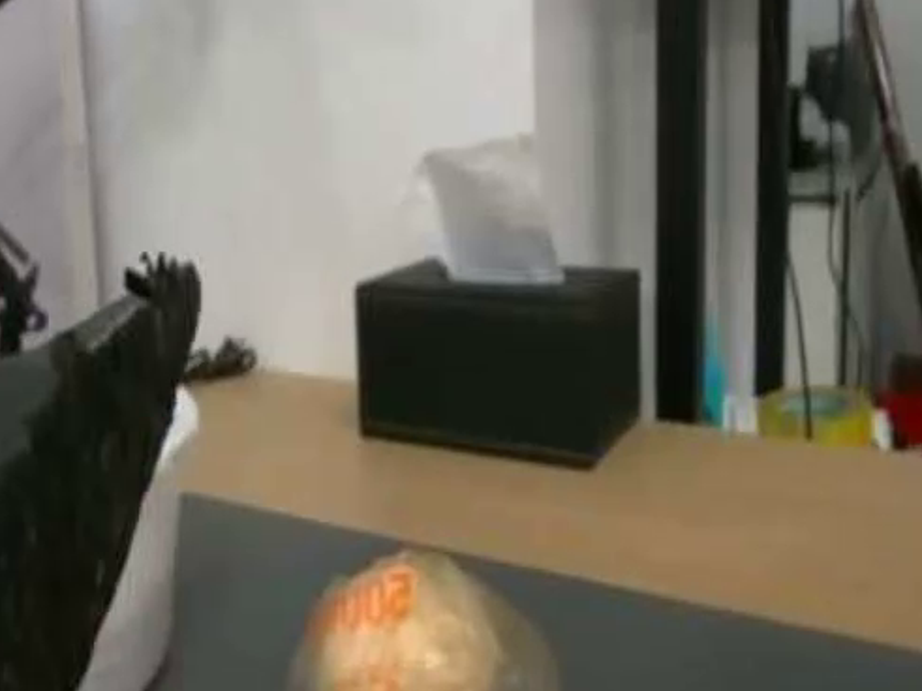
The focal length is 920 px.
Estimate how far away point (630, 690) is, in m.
0.42
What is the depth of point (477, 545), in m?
0.56
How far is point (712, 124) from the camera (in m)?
1.22
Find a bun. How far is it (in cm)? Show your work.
Position in the image: (421, 684)
Edge pixels: (288, 684), (556, 667)
Apparent size = sqrt((556 - 288)**2 + (684 - 667)**2) = 269 px
Actual size ~ 11.1 cm
Distance from the camera = focal length * actual size / apparent size = 920 * 11.1 / 269 = 38.0 cm
